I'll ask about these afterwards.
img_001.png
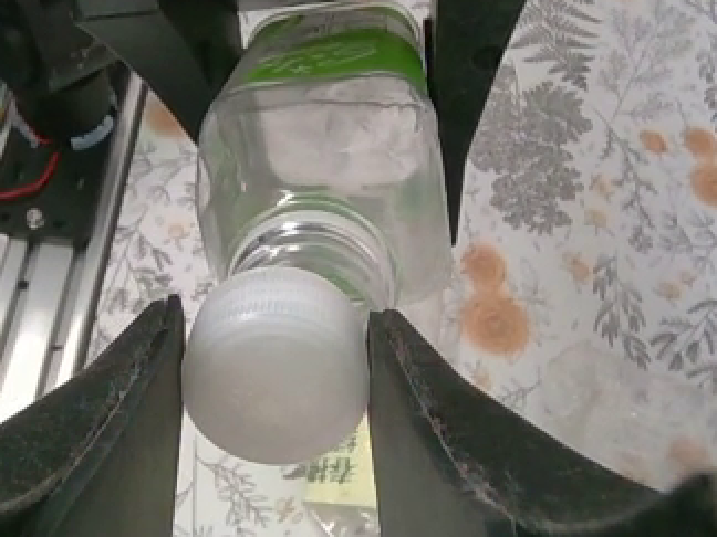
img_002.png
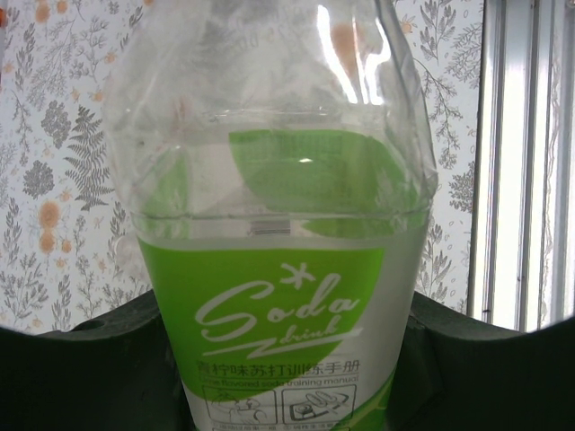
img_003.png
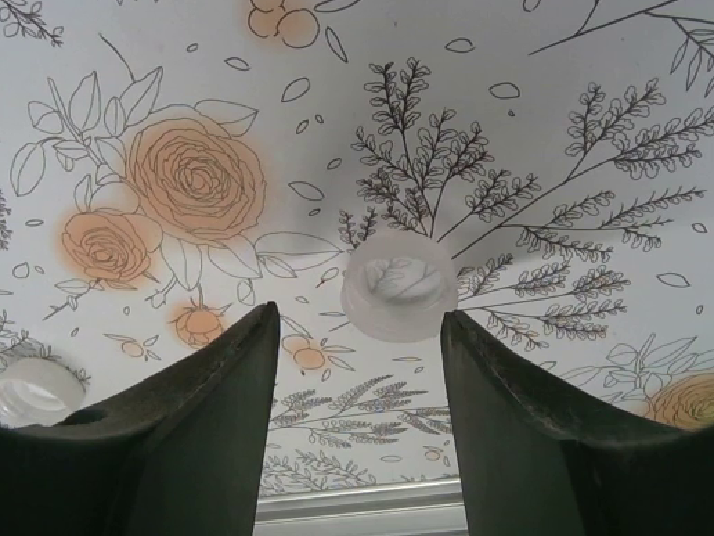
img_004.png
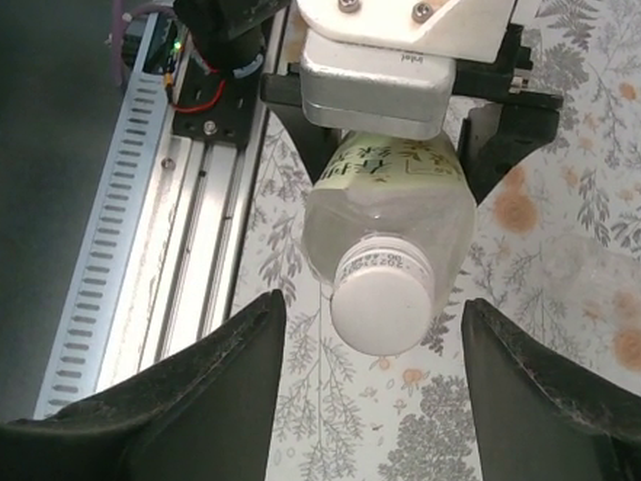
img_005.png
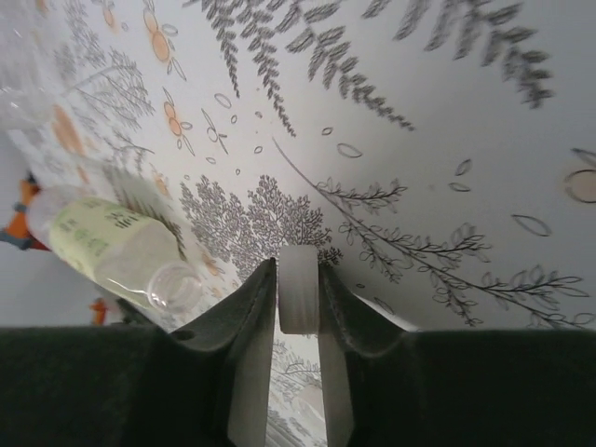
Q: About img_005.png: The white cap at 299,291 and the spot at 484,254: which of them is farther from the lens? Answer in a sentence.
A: The white cap at 299,291 is more distant.
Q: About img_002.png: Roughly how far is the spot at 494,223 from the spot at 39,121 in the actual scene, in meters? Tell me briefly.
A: Just about 0.643m.
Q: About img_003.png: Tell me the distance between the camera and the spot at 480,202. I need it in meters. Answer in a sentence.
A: It's 0.145m away.
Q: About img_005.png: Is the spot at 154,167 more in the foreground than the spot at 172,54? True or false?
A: False
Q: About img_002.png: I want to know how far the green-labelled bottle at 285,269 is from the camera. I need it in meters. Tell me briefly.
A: Close to 0.059m.
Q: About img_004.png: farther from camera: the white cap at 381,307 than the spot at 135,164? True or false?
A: False
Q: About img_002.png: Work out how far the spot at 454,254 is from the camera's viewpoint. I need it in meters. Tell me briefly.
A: Depth: 0.368m.
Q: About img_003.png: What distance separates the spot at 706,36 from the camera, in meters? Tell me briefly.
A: 0.114m from the camera.
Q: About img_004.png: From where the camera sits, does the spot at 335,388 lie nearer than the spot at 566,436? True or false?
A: False
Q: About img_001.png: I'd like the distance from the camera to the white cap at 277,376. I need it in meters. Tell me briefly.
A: Around 0.139m.
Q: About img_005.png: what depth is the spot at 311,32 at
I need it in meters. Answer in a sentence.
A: It's 0.099m away.
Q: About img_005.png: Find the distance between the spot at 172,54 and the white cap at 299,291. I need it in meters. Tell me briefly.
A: Looks like 0.109m.
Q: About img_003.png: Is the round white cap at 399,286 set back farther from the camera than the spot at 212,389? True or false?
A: True
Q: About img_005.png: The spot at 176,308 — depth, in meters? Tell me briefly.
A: Depth: 0.223m.
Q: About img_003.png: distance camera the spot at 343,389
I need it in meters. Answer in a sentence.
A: The spot at 343,389 sits about 0.196m away.
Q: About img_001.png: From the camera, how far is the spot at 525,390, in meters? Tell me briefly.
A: Estimated at 0.561m.
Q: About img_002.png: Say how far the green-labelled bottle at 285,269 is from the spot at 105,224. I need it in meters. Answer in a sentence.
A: I'd say 0.506m.
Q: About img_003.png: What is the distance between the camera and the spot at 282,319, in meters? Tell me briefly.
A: 0.178m or so.
